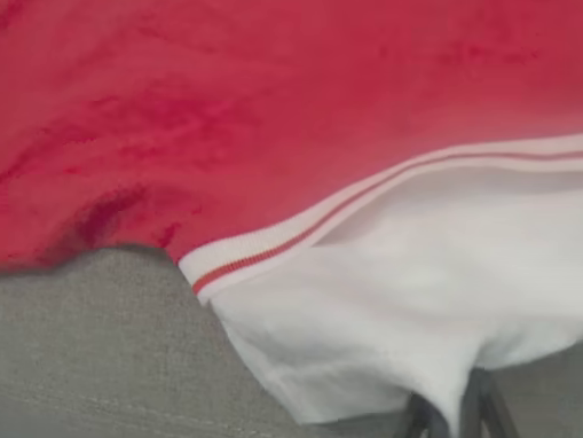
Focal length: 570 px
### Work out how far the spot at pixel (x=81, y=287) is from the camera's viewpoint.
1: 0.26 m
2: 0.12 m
1

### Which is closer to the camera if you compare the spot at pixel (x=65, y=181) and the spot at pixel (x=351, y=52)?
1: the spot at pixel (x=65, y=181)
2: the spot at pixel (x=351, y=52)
2

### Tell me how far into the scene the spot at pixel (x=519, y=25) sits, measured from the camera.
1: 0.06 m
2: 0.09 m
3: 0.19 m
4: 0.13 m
3

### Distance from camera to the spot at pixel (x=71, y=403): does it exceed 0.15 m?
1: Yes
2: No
1

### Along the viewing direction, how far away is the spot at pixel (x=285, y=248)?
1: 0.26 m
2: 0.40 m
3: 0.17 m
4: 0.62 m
3

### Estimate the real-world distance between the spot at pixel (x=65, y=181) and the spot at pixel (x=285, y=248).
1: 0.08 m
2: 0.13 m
2

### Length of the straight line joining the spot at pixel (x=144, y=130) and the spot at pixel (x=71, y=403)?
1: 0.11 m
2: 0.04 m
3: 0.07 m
1

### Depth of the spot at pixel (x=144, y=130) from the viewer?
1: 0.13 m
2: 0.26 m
2

